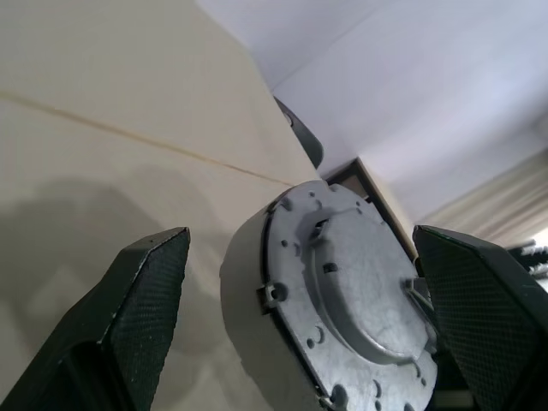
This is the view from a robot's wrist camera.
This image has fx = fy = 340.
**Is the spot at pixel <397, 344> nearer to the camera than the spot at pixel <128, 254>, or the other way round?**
the spot at pixel <128, 254>

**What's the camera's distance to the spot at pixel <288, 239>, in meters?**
0.103 metres

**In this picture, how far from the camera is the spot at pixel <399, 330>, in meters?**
0.105 metres

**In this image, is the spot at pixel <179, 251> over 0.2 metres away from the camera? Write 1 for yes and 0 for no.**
0

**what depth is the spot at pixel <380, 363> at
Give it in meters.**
0.098 metres

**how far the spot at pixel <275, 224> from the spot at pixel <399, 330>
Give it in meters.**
0.051 metres

